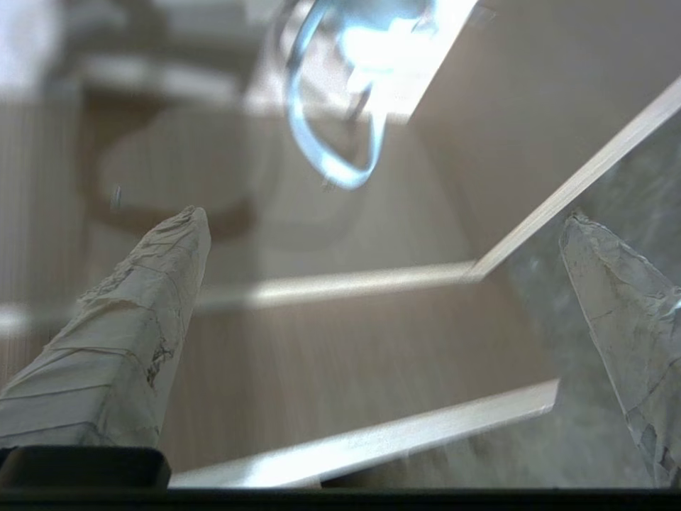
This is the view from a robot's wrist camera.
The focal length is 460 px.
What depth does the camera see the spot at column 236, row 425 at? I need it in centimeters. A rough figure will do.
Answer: 19
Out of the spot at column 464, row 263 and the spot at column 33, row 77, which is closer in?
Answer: spot at column 33, row 77
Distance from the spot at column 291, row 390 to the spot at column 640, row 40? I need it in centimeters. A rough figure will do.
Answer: 20
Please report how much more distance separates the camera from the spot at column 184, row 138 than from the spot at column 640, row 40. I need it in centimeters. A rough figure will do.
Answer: 8
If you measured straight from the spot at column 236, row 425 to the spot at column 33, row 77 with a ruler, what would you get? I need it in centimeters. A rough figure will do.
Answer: 18
